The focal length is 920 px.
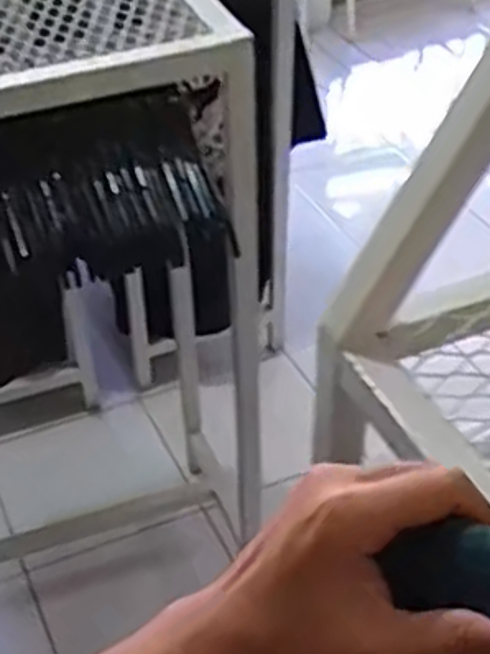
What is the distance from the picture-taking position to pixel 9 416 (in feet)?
6.974

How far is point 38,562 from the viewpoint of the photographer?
1810 millimetres

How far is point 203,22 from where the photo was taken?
120.6cm

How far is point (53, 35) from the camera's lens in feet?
3.932

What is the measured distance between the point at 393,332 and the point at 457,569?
37.8 centimetres

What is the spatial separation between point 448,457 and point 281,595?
0.279 m

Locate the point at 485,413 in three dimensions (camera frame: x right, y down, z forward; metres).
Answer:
(0.166, 0.060, 0.642)

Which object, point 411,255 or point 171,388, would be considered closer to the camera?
point 411,255

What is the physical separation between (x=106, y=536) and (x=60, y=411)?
1.438 feet

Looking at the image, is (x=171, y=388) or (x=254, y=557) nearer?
(x=254, y=557)

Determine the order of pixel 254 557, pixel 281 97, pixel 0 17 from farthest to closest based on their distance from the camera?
pixel 281 97 → pixel 0 17 → pixel 254 557

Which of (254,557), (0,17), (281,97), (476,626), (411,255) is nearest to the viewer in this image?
(476,626)

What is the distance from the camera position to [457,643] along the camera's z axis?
34.0cm

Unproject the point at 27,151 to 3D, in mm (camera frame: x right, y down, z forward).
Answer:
(-270, -213, 1177)

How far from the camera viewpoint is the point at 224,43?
3.760 ft

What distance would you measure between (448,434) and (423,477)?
0.273 m

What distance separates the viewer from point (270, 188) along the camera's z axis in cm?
207.1

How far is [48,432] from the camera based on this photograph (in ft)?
7.184

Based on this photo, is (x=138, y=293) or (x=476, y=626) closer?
(x=476, y=626)

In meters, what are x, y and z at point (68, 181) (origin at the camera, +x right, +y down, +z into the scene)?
(-0.235, -0.189, 1.256)

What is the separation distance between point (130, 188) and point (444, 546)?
1026mm

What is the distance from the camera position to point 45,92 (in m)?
1.099

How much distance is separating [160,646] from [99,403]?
1.870 m
